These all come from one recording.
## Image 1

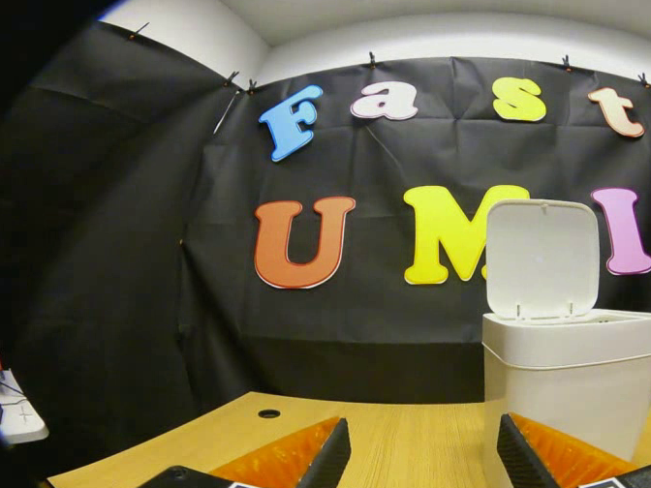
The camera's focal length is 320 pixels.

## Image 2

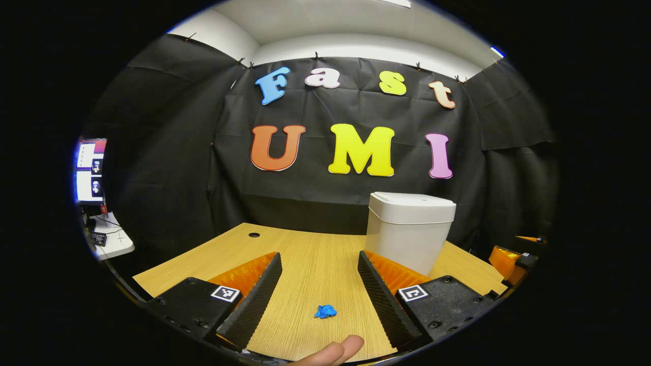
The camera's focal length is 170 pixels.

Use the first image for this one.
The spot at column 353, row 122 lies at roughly ninety-one centimetres from the camera.
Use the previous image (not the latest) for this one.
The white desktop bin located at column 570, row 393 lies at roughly sixteen centimetres from the camera.
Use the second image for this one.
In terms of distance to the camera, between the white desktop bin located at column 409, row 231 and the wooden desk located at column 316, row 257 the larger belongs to the wooden desk.
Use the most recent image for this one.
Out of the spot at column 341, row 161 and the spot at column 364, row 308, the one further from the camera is the spot at column 341, row 161.
